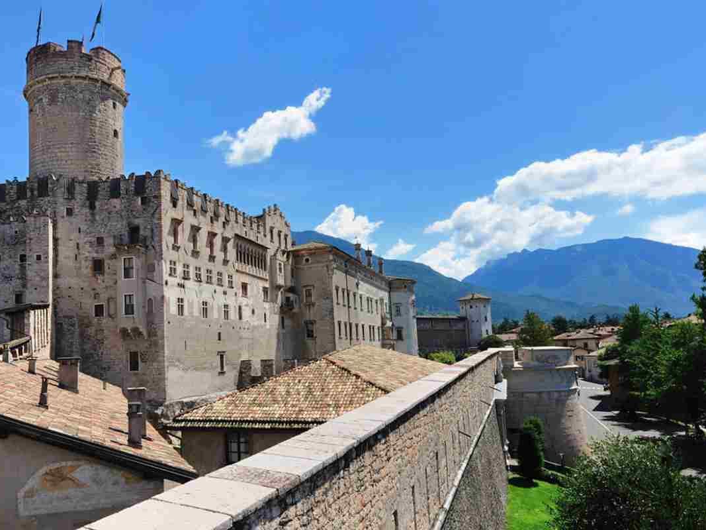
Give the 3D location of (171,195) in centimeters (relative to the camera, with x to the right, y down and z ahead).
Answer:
(-1197, -460, 3521)

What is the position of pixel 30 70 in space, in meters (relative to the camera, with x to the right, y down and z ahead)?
(-22.01, -13.23, 36.09)

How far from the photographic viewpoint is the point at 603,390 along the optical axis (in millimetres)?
70491

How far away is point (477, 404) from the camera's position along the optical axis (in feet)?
57.9

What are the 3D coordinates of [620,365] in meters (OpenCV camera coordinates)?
(27.33, 10.27, 55.88)

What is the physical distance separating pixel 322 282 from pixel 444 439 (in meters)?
42.1

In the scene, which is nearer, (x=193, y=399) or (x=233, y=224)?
(x=193, y=399)

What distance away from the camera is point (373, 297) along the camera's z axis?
68410 mm

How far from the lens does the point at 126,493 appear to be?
975cm

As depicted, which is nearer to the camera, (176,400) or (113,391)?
(113,391)

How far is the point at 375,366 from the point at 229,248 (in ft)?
82.7

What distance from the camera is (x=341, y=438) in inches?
231

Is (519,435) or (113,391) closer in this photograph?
(113,391)

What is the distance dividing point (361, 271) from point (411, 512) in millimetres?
55013

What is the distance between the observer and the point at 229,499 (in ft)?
12.4

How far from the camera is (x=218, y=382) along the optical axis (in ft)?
126

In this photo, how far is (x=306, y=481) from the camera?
468cm

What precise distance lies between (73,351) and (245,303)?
14.0 m

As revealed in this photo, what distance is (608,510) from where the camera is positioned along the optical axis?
17008mm

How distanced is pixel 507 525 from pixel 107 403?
15.6m

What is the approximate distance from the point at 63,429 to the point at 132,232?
26.4 m

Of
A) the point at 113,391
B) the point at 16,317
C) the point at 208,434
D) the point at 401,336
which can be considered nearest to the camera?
the point at 208,434

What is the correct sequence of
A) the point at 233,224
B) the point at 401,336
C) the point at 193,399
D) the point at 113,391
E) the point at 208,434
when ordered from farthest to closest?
the point at 401,336 > the point at 233,224 > the point at 193,399 > the point at 113,391 > the point at 208,434
